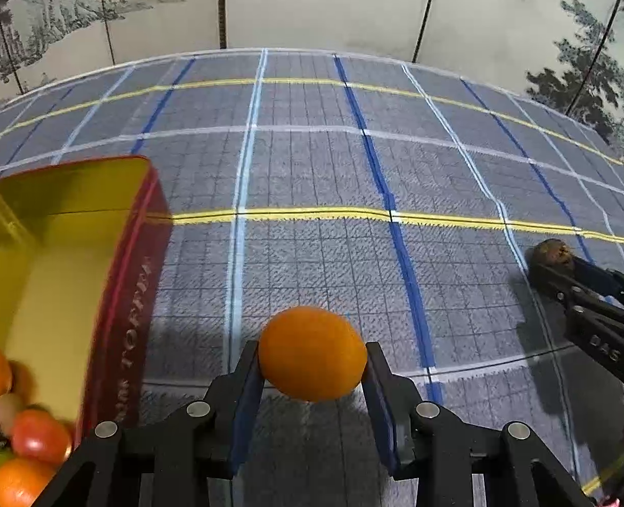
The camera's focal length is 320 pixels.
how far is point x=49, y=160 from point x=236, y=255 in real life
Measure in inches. 9.9 inches
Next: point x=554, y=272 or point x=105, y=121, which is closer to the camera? Point x=554, y=272
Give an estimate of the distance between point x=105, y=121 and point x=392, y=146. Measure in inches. 11.8 inches
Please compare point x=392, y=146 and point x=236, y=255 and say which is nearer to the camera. Point x=236, y=255
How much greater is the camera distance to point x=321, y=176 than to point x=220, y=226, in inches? 1.4 inches
